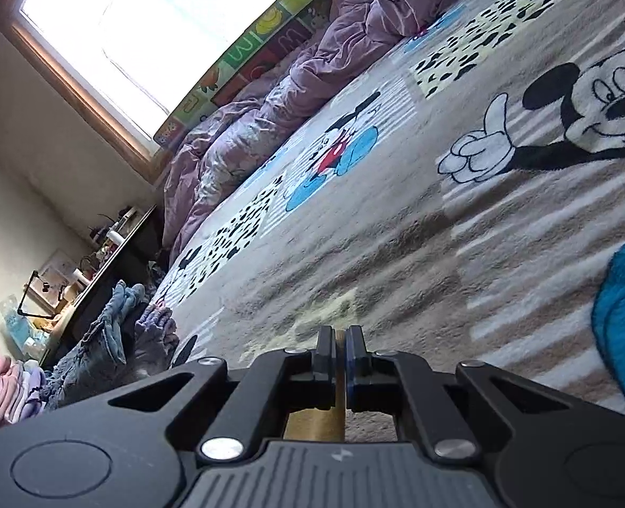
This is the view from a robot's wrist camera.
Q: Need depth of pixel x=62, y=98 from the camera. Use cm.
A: 170.1 centimeters
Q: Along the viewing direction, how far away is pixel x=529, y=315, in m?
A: 0.154 meters
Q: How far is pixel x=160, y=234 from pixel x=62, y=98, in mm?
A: 951 millimeters
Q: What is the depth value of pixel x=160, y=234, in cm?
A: 205.2 centimeters
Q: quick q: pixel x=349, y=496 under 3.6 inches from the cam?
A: yes
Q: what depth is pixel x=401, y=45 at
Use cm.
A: 97.1 centimeters
